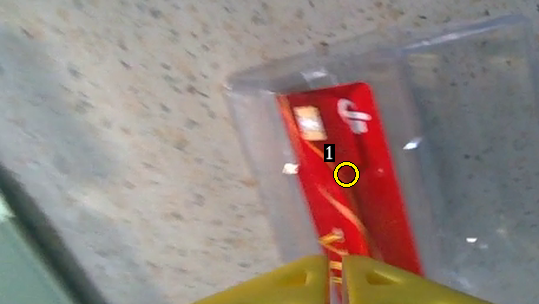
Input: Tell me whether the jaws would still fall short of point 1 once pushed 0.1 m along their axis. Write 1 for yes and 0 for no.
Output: 0
